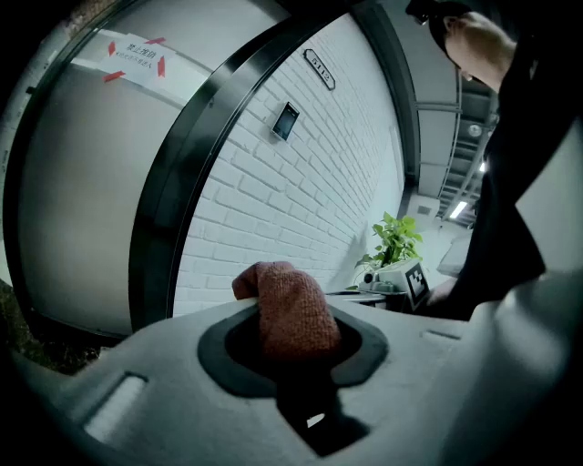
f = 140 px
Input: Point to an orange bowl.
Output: Orange bowl not found.
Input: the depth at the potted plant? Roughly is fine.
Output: 116 centimetres.
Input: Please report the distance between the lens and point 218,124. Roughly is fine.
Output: 29 centimetres.
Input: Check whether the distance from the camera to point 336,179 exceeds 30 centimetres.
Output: Yes.
